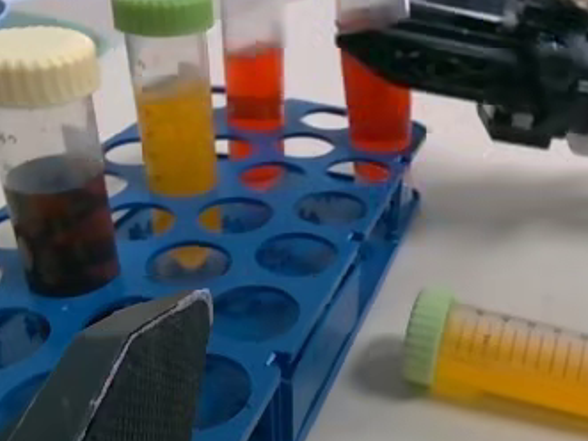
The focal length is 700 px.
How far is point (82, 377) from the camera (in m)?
0.071
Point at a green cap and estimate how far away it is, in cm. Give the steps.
Pixel: (158, 8)
Edges: (112, 9), (212, 9)
Apparent size = 212 - 112 = 100 px
Actual size ≈ 3.4 cm
Depth = focal length × actual size / apparent size = 700 × 3.4 / 100 = 23.8 cm
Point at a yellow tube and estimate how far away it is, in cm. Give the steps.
Pixel: (478, 358)
Edges: (539, 411), (562, 329)
Apparent size = √((562 - 539)² + (411 - 329)²) = 85 px
Actual size ≈ 3.0 cm
Depth = focal length × actual size / apparent size = 700 × 3.0 / 85 = 24.7 cm
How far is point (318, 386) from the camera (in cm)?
24.7
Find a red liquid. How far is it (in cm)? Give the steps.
Pixel: (55, 194)
Edges: (16, 234), (110, 217)
Apparent size = √((110 - 16)² + (234 - 217)²) = 96 px
Actual size ≈ 2.8 cm
Depth = focal length × actual size / apparent size = 700 × 2.8 / 96 = 20.4 cm
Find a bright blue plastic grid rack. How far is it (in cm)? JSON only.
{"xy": [292, 260], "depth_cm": 25.1}
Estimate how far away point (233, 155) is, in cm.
32.8
